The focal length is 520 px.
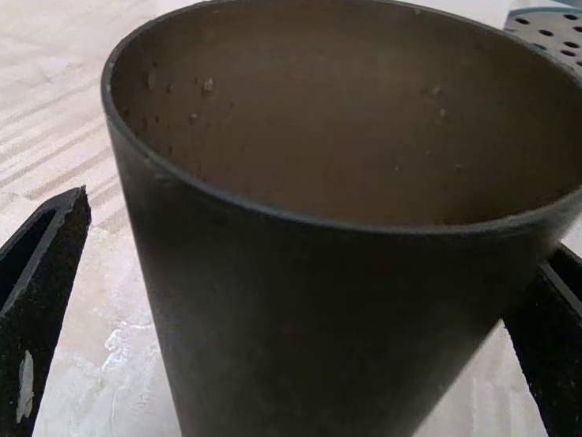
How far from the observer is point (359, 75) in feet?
0.54

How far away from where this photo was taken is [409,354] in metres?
0.08

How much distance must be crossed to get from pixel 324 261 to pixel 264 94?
0.320 ft

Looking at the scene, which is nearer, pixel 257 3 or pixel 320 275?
pixel 320 275

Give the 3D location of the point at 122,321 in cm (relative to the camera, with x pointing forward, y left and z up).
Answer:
(18.8, 6.4, -3.9)

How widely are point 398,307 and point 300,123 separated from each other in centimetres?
11.2

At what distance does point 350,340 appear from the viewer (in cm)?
7.5

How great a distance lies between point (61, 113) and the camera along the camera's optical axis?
30.8 cm

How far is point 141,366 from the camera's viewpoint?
0.17 m

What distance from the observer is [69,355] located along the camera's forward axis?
0.17m

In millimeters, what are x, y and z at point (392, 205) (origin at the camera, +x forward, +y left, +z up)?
(176, -33, 4)

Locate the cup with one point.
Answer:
(342, 290)

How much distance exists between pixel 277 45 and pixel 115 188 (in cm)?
12.9

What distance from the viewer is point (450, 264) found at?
0.280 feet

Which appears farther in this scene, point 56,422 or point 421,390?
point 56,422

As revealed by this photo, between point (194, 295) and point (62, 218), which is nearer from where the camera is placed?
point (194, 295)

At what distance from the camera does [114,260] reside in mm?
212
